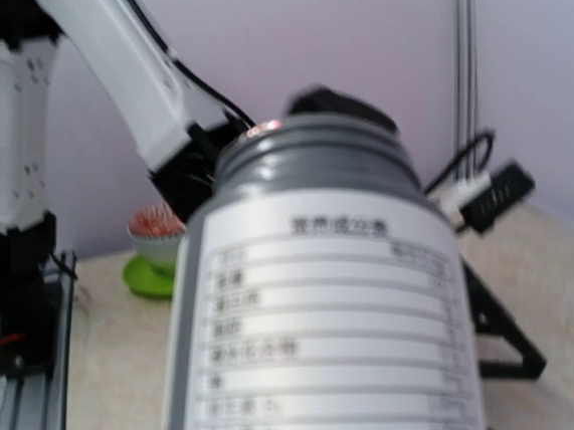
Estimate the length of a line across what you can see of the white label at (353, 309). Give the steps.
Physical span ≈ 4.1 cm
Edges: (196, 309), (467, 309)
Span in the image = 467 - 196 = 271 px
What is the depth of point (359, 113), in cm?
33.1
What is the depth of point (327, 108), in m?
0.318
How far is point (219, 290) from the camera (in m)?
0.068
